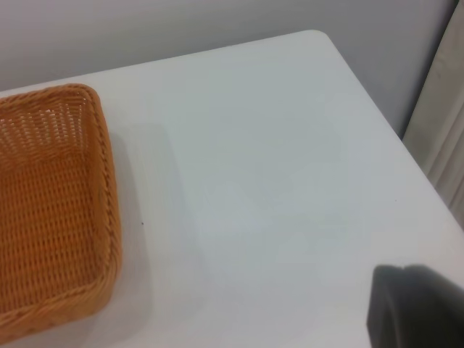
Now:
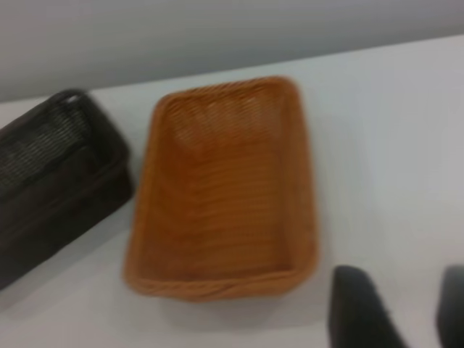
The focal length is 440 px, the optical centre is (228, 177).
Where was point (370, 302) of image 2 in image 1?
on the gripper
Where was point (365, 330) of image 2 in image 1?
on the gripper
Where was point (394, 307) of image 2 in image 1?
[206, 279]
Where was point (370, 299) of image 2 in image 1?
on the gripper
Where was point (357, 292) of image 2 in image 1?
on the gripper
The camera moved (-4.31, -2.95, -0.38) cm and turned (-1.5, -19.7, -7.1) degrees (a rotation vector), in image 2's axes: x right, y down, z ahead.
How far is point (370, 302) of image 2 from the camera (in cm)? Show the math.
Match in image 1: it moves with the camera, so can't triangulate
Estimated depth ≈ 10.1 cm
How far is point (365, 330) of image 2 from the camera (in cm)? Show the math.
Match in image 1: it moves with the camera, so can't triangulate
Estimated depth ≈ 8.9 cm
